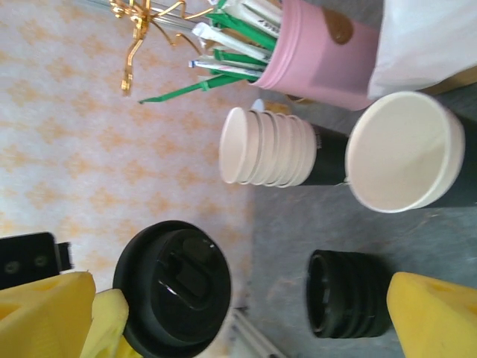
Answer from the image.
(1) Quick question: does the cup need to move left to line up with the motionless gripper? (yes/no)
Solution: yes
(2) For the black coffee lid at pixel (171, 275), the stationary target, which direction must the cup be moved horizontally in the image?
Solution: left
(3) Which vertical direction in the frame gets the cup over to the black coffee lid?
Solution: down
